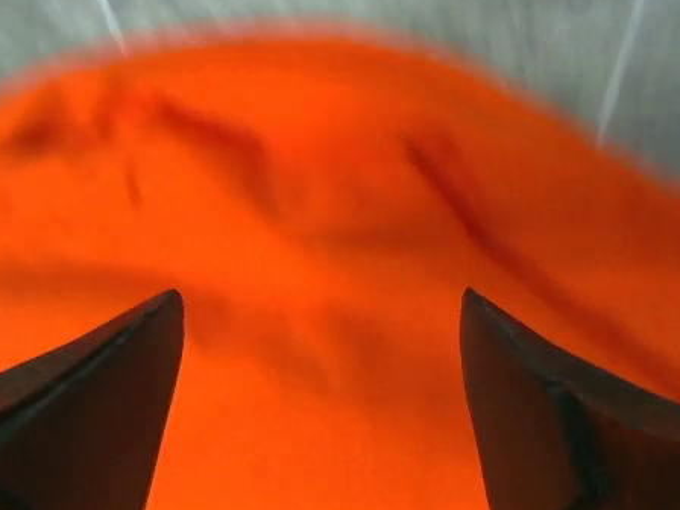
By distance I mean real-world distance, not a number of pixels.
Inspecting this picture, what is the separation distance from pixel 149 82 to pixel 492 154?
12.1cm

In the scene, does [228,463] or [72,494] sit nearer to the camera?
[72,494]

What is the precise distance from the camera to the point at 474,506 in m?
0.233

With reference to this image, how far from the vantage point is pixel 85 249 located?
242mm

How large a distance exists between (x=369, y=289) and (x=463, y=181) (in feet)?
0.168

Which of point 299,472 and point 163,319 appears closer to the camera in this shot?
point 163,319

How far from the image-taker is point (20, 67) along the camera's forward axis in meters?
0.227

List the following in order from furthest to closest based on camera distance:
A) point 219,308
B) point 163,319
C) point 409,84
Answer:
point 219,308, point 409,84, point 163,319

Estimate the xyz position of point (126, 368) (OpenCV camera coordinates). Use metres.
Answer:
(-0.039, 0.020, 0.109)

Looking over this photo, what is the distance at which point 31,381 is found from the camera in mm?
89

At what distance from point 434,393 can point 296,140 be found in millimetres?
104

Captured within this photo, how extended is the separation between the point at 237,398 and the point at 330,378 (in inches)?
1.62

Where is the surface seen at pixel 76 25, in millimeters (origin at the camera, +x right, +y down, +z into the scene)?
(-97, -85, 216)

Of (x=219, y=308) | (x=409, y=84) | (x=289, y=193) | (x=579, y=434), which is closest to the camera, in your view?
(x=579, y=434)

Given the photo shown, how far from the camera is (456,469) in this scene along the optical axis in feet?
0.751

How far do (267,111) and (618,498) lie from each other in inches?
6.60

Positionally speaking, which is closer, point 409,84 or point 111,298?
point 409,84

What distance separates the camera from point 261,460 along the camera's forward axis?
9.84 inches

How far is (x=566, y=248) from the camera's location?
19.2 centimetres

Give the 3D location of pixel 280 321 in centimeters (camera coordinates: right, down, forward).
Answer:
(-2.3, 2.5, 23.0)

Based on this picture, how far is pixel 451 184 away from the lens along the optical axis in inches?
7.69

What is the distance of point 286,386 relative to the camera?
9.39 inches

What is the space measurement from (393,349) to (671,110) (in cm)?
12.0
